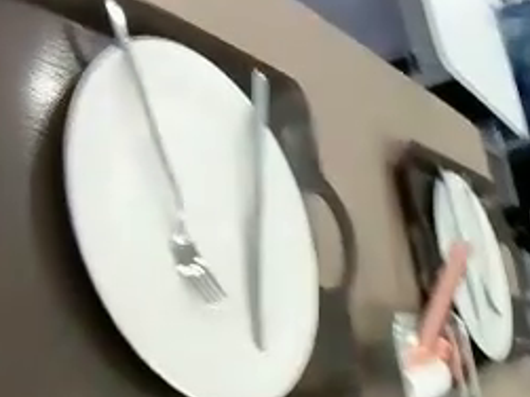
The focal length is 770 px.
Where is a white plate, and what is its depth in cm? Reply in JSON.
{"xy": [490, 328], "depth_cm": 103.6}
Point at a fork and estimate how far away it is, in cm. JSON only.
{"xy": [191, 265], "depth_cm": 49.1}
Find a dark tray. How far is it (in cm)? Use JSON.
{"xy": [49, 381], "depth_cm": 38.0}
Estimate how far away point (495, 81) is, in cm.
160.3
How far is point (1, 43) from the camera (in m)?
0.394
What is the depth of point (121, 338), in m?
0.435
